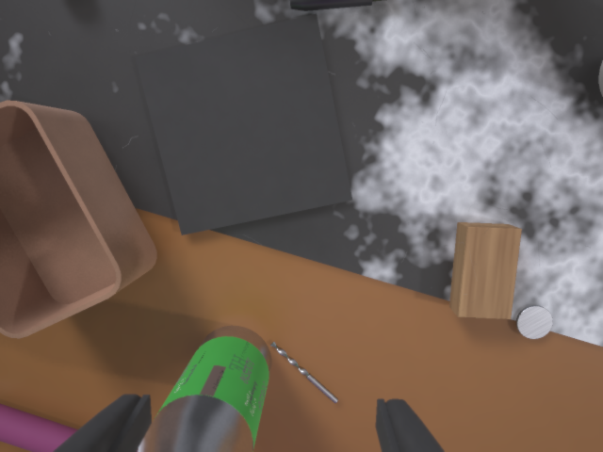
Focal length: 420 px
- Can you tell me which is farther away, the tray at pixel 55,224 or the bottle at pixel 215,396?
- The tray, I'd say.
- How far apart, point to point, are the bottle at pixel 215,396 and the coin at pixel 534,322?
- Around 17.4 centimetres, point to point.
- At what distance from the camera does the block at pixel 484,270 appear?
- Estimated at 21.4 centimetres.
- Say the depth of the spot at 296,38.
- It's 21.1 centimetres away.
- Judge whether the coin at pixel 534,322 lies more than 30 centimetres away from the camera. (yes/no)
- no
